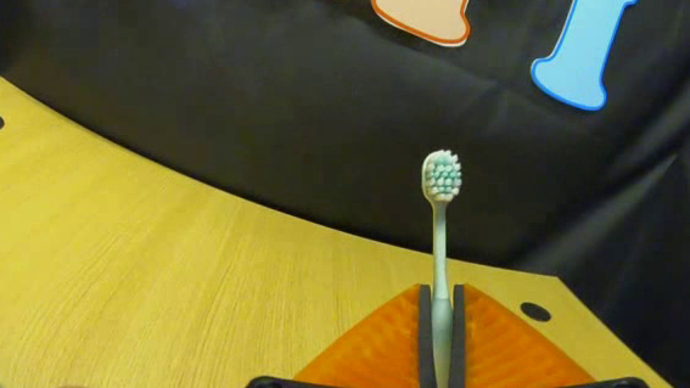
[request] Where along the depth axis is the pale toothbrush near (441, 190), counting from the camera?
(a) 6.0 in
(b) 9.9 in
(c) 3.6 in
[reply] a
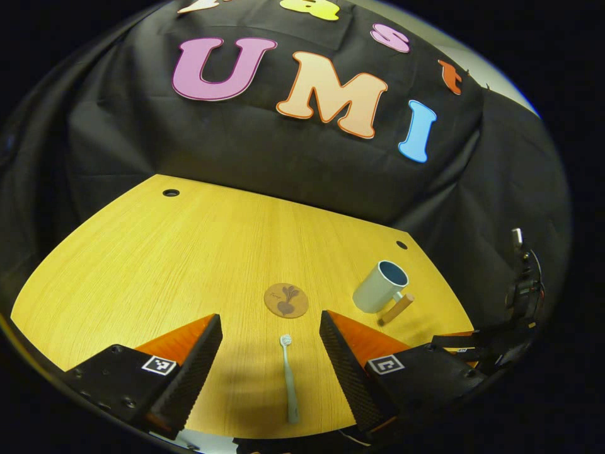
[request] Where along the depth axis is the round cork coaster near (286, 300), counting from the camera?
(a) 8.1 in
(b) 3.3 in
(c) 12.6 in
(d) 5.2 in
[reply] c
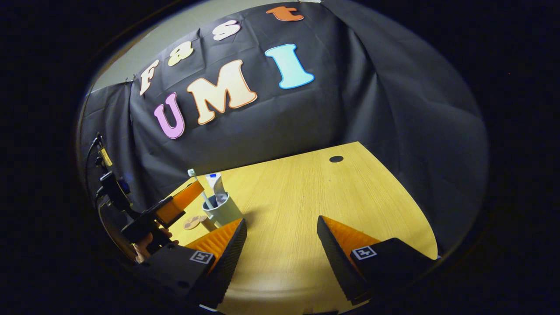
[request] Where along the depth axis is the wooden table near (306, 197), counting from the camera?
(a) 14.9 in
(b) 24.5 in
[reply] a
